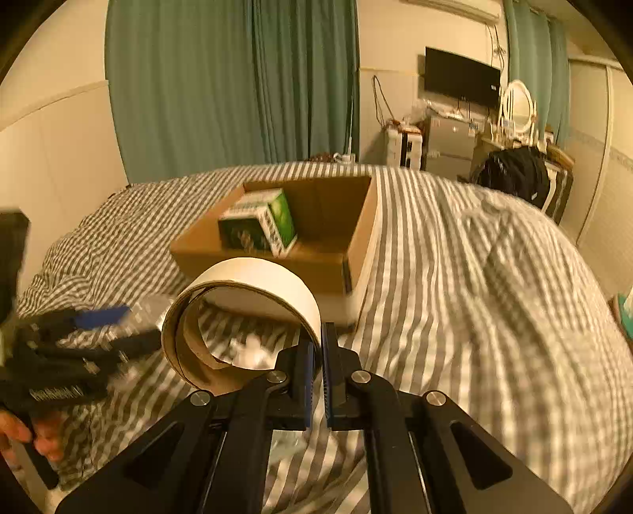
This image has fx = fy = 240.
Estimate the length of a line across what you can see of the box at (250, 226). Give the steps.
Real span ~ 11.0 cm
Opposite edges: (220, 232), (291, 219)
Apparent span = sqrt((291 - 220)**2 + (232 - 219)**2) = 72 px
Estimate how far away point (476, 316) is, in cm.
21.8
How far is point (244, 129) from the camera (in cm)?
174.6
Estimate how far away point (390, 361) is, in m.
0.206
